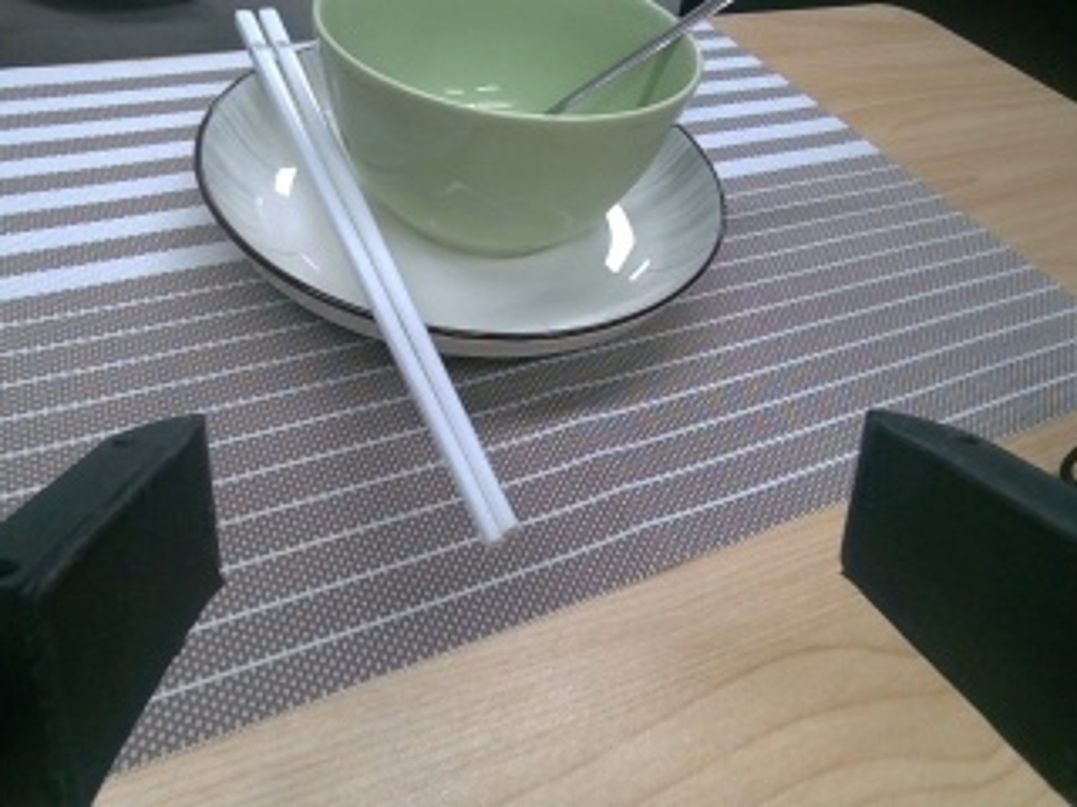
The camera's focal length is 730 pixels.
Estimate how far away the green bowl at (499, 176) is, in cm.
21.2
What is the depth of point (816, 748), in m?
0.17
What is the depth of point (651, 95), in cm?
24.6
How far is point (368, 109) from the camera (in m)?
0.20
